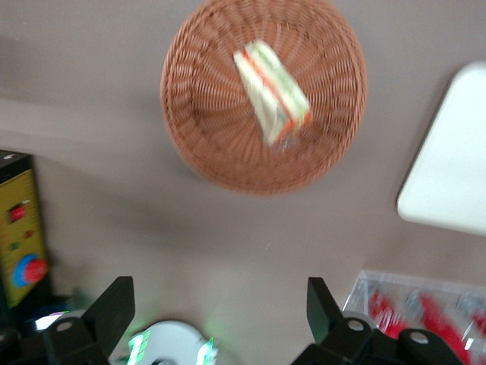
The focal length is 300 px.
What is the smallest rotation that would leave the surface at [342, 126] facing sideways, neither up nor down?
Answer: ~30 deg
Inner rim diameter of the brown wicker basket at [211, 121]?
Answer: ~27.8 centimetres
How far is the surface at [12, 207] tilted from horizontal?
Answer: ~90 deg
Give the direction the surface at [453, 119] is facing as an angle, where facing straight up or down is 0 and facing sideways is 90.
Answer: ~2 deg
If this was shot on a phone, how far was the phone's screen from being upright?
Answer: ~66 deg
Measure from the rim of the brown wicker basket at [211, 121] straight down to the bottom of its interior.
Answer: ~4.3 centimetres
